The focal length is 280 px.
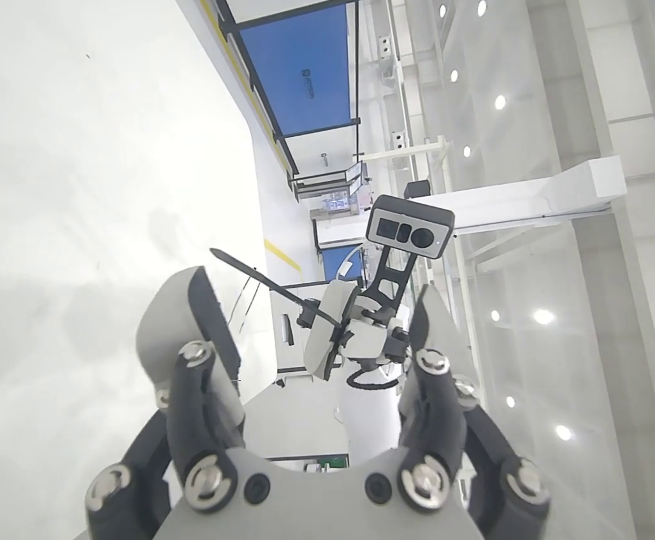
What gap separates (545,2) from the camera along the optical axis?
9.427 ft

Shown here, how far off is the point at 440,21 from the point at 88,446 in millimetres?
5502

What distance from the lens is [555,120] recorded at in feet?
9.44

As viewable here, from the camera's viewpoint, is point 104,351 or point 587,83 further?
point 587,83

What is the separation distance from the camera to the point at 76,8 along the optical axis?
208mm

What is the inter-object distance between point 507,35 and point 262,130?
2.90 meters

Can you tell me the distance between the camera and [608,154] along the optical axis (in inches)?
97.65

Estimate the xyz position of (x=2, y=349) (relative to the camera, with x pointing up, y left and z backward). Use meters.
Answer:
(-0.044, 0.182, -0.148)

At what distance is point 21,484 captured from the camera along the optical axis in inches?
5.95

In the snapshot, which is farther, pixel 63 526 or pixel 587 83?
pixel 587 83

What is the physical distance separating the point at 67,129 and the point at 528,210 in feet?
10.92

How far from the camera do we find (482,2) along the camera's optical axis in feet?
11.25

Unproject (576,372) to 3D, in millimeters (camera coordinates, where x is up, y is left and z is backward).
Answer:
(-1004, -2444, -2941)

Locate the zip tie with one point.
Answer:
[263,280]

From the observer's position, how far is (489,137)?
11.656ft

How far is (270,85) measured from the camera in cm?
216.8

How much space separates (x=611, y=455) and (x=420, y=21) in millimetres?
5489

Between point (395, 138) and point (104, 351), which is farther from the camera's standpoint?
point (395, 138)
